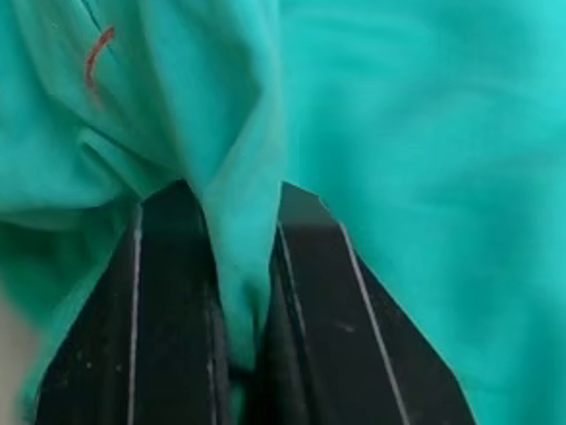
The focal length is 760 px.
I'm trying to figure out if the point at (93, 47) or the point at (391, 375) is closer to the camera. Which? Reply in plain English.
Between the point at (93, 47) and the point at (391, 375), the one closer to the camera is the point at (391, 375).
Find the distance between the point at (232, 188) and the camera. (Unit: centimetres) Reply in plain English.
The z-distance from the camera to the point at (232, 188) is 7.2 centimetres.
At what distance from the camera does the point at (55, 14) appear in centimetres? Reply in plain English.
The depth at the point at (55, 14) is 10.7 centimetres.
